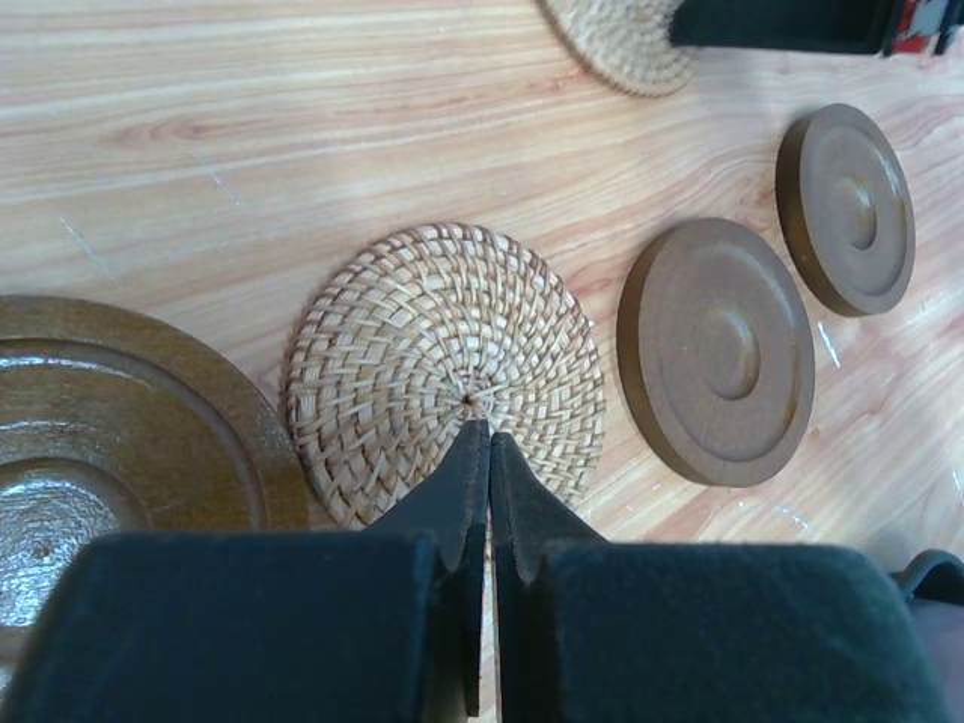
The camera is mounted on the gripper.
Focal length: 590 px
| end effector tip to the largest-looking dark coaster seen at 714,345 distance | 12.7 centimetres |
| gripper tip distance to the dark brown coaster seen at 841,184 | 25.9 centimetres |
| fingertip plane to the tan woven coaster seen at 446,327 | 4.0 centimetres |
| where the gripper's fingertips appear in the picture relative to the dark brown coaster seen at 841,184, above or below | Below |
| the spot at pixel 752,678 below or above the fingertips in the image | Below |
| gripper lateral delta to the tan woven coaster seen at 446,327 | Left by 1.4 centimetres |
